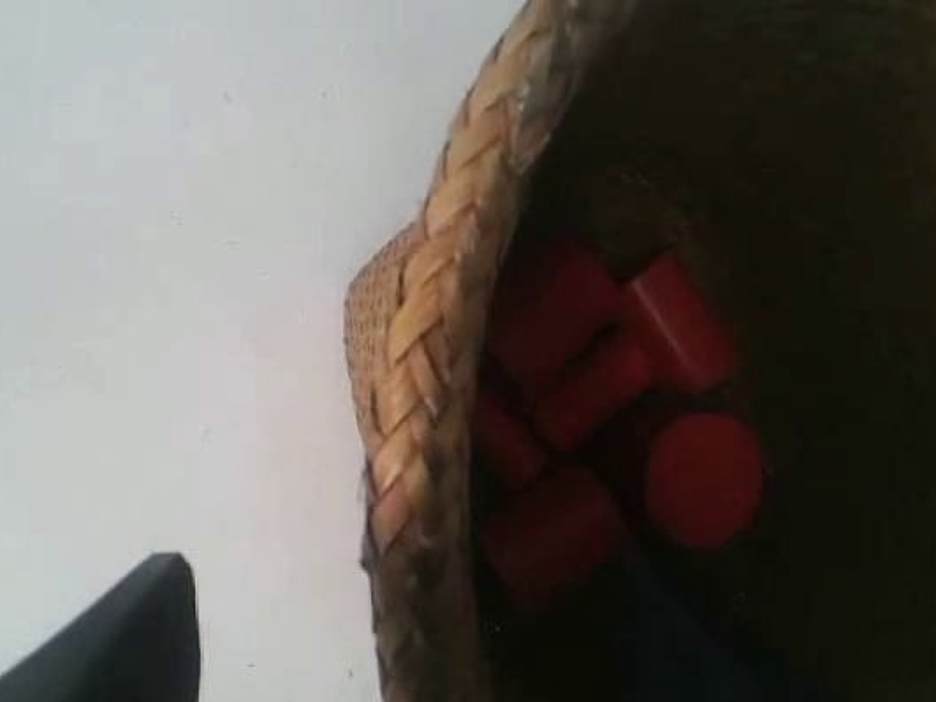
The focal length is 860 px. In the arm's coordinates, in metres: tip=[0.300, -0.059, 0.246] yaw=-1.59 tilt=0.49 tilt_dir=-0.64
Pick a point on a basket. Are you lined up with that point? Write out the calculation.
Basket: pixel (773, 139)
Going straight down, the gripper lands at: (405, 614)
Error right in the image: about 0.174 m
Error up in the image: about 0.122 m
Image right, in the arm's axes = (cos(yaw), sin(yaw)) = (cos(-1.59), sin(-1.59)) = (-0.019, -1.000)
Image up, in the arm's axes = (-sin(yaw), cos(yaw)) = (1.000, -0.019)
Move = error right * image right + error up * image up = 0.174 * (-0.019, -1.000) + 0.122 * (1.000, -0.019) = (0.119, -0.176) m
Target = tip + move = (0.300, -0.059) + (0.119, -0.176) = (0.419, -0.235) m
Distance to move = sqrt(0.119^2 + (-0.176)^2) = 0.212 m
Lined up (within 0.02 m)? 0.212 >= 0.02, so no
